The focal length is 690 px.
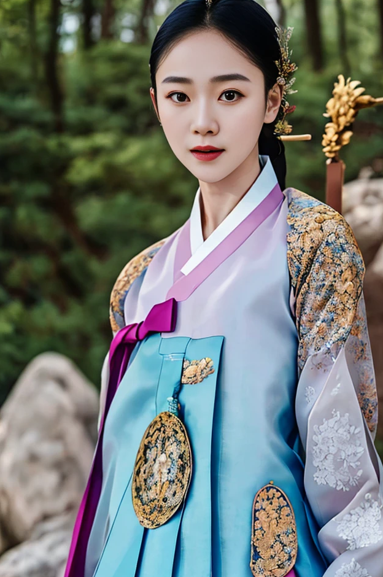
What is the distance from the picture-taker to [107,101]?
6.19m

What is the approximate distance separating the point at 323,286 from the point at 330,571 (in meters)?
0.53

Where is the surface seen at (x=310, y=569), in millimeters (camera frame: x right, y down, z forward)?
(224, 529, 1302)

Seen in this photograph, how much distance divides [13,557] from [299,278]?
7.97 feet

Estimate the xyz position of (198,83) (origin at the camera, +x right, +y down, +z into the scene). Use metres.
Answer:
(0.01, -0.41, 1.39)

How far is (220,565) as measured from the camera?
51.3 inches

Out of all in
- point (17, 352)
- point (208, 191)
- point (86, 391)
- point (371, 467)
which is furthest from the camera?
point (17, 352)

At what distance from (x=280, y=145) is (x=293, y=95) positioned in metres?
3.00

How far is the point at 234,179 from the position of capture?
1.53 m

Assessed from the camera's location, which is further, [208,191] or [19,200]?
[19,200]

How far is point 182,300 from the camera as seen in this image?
1.47 m

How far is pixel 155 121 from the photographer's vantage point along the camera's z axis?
6.30 meters

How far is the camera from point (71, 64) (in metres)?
6.26

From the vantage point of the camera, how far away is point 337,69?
563cm

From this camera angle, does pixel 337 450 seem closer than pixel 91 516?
Yes

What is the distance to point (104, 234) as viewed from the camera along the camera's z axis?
18.9 feet

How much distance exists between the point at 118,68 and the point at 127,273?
4.64m

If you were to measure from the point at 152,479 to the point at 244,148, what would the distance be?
71 centimetres

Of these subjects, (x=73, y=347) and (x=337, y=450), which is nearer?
(x=337, y=450)

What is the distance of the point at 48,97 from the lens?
610cm

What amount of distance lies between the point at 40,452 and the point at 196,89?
107 inches

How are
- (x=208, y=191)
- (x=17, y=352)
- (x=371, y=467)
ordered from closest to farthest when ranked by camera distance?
(x=371, y=467) < (x=208, y=191) < (x=17, y=352)

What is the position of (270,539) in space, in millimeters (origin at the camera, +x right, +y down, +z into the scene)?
(147, 468, 1293)
